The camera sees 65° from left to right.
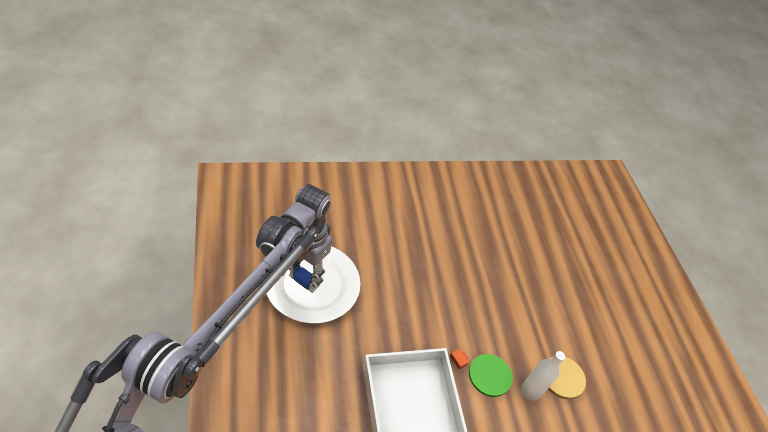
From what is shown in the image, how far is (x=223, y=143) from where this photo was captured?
2.744 meters

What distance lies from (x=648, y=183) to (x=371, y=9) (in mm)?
1891

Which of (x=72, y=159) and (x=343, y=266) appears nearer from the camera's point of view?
(x=343, y=266)

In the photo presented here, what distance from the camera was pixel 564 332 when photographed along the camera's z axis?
1.355 metres

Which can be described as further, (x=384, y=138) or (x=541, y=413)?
(x=384, y=138)

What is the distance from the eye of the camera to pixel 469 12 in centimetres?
381.6

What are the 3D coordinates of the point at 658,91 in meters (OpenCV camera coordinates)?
(1.641, -0.744, 3.590)

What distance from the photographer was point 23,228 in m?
2.292

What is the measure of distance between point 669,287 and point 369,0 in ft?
9.208

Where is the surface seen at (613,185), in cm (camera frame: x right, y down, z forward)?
(64.9, -8.6, 169.7)

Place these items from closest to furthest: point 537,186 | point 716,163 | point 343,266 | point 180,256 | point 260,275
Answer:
point 260,275 < point 343,266 < point 537,186 < point 180,256 < point 716,163

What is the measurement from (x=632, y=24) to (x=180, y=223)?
10.716ft

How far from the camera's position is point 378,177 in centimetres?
156.9

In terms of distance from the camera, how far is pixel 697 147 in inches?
129.92

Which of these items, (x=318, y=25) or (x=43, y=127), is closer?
(x=43, y=127)

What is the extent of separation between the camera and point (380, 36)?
3488mm

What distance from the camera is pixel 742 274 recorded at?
108.08 inches

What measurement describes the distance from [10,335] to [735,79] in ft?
13.545

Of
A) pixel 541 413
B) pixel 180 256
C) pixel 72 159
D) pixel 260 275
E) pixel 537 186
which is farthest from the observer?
pixel 72 159

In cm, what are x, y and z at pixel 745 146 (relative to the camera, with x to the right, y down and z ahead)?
(203.4, -39.1, 337.8)

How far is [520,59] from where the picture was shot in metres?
3.570

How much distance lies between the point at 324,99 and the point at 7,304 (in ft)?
5.445

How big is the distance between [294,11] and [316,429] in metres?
2.894
